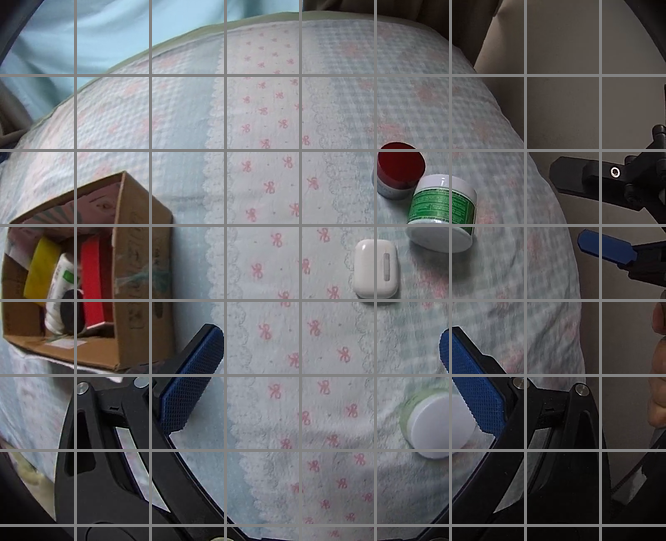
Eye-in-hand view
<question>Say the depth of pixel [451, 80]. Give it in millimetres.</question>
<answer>350 mm</answer>
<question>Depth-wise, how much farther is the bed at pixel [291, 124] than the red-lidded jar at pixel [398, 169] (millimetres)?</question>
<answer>46 mm</answer>
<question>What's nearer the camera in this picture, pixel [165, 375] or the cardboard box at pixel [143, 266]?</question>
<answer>pixel [165, 375]</answer>
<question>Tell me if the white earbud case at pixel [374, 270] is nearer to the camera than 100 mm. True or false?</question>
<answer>false</answer>
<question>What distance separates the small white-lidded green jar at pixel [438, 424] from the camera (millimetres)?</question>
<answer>181 mm</answer>
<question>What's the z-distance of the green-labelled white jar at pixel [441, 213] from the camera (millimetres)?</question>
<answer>210 mm</answer>
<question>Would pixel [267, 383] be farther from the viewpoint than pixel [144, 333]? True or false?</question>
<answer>true</answer>
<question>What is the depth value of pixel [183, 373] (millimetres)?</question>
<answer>74 mm</answer>
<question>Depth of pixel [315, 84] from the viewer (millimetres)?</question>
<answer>316 mm</answer>
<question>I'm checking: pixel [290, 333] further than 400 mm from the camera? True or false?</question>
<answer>false</answer>
